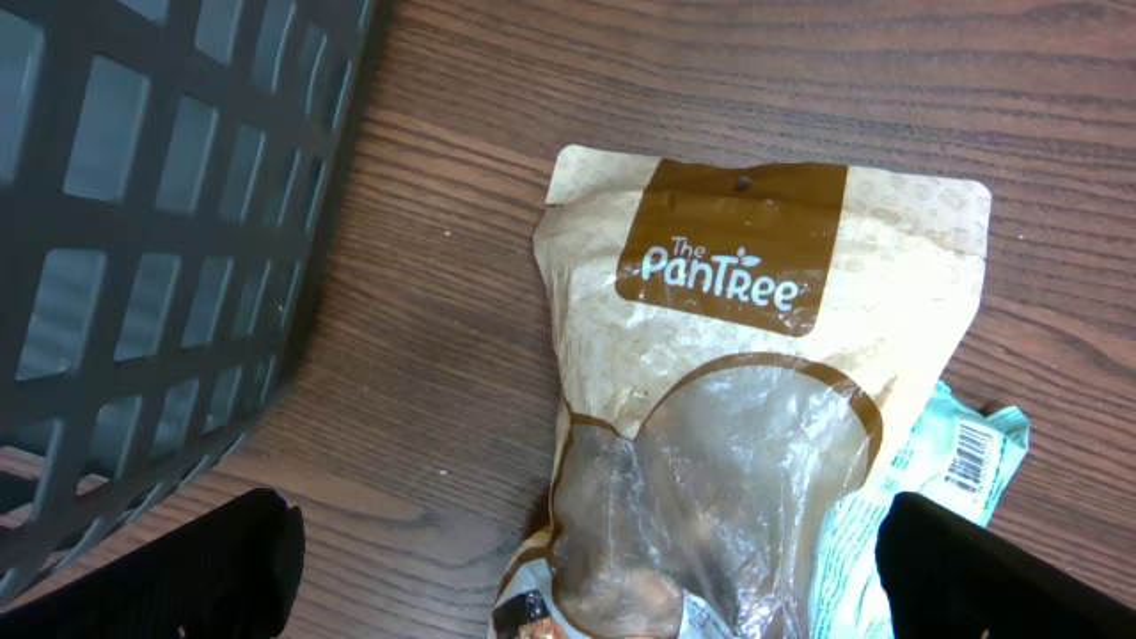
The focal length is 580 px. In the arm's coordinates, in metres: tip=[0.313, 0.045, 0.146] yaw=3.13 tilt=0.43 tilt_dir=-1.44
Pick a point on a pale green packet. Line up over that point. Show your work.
Pale green packet: at (955, 462)
Spot straight below the gripper: (587, 407)
Gap right in the picture: about 0.138 m
Gap up in the picture: about -0.022 m
Picture right, in the arm's axes = (cos(yaw), sin(yaw)) = (cos(3.13), sin(3.13)) = (-1.000, 0.012)
Picture up, in the arm's axes = (-sin(yaw), cos(yaw)) = (-0.012, -1.000)
Move = gap right * picture right + gap up * picture up = 0.138 * (-1.000, 0.012) + (-0.022) * (-0.012, -1.000) = (-0.138, 0.024) m
Goal = tip + move = (0.313, 0.045) + (-0.138, 0.024) = (0.175, 0.069) m
Length of the move = sqrt((-0.138)^2 + 0.024^2) = 0.140 m
Lined up to begin with (within 0.02 m)? 0.140 >= 0.02, so no
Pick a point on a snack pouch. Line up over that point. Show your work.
Snack pouch: at (764, 286)
Spot straight below the gripper: (587, 407)
Gap right in the picture: about 0.060 m
Gap up in the picture: about 0.043 m
Picture right, in the arm's axes = (cos(yaw), sin(yaw)) = (cos(3.13), sin(3.13)) = (-1.000, 0.012)
Picture up, in the arm's axes = (-sin(yaw), cos(yaw)) = (-0.012, -1.000)
Move = gap right * picture right + gap up * picture up = 0.060 * (-1.000, 0.012) + 0.043 * (-0.012, -1.000) = (-0.061, -0.042) m
Goal = tip + move = (0.313, 0.045) + (-0.061, -0.042) = (0.252, 0.003) m
Length of the move = sqrt((-0.061)^2 + (-0.042)^2) = 0.074 m
Lined up to begin with (within 0.02 m)? 0.074 >= 0.02, so no
